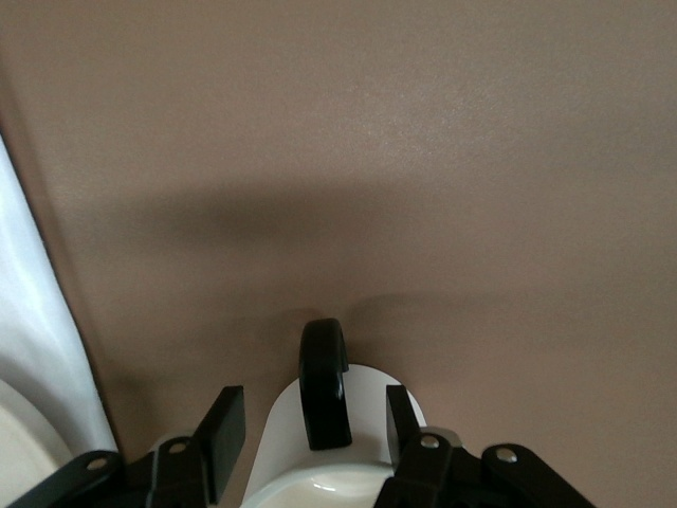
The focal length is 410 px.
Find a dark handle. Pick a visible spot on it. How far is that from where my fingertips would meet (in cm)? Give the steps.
Where the fingertips would meet: at (314, 404), depth ≈ 16.4 cm
Dark handle: at (323, 381), depth ≈ 15.0 cm
Forward = object depth - fingertip depth = 15.0 - 16.4 = -1.4 cm
Right of the fingertips ≈ 0.4 cm
Down from the fingertips ≈ -1.4 cm
Straight-line distance = √(forward² + right² + down²) = √((-1.4)² + 0.4² + (-1.4)²) = 2.0 cm
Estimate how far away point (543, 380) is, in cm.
22.4
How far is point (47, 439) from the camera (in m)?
0.20
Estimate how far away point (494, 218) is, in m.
0.21
